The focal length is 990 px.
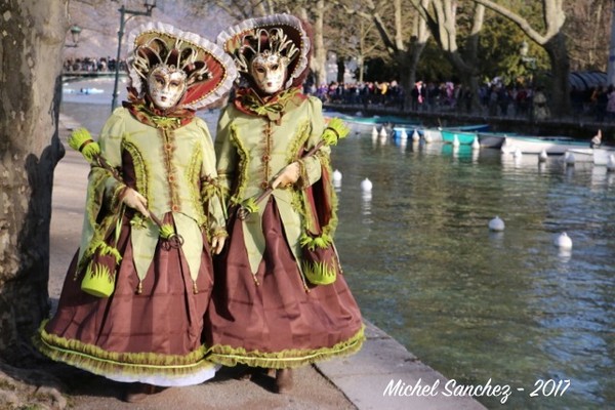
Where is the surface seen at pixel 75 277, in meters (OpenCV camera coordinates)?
(-1.11, 0.35, 4.75)

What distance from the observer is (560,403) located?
649 centimetres

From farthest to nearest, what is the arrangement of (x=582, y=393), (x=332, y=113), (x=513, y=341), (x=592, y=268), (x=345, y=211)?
1. (x=332, y=113)
2. (x=345, y=211)
3. (x=592, y=268)
4. (x=513, y=341)
5. (x=582, y=393)

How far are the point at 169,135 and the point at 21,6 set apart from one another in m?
0.95

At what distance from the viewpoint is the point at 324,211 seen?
17.5ft

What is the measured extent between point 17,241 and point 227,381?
128 centimetres

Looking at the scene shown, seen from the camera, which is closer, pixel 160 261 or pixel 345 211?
pixel 160 261

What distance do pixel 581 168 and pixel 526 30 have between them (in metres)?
8.44

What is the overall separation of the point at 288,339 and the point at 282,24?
5.61ft

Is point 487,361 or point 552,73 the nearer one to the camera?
point 487,361

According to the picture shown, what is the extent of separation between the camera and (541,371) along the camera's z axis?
23.5ft

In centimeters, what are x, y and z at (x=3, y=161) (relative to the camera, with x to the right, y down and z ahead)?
(-152, -22, 498)

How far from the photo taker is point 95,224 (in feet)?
15.7

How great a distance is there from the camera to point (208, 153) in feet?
16.6

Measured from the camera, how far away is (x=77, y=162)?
1747 cm

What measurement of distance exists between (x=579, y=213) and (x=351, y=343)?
37.3 feet

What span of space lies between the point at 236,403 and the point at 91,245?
1029 millimetres

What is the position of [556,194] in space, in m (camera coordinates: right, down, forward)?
(4.58, -0.20, 18.33)

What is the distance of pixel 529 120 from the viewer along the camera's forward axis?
33062 mm

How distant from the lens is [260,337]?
478cm

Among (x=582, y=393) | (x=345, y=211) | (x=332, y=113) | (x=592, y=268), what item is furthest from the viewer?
(x=332, y=113)

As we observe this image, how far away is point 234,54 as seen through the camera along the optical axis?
17.6 ft

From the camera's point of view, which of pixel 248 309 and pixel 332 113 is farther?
pixel 332 113
